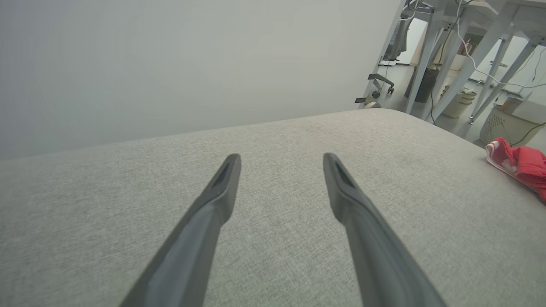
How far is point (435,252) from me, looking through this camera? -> 17.3 cm
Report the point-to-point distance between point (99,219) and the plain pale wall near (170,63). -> 36.2 cm
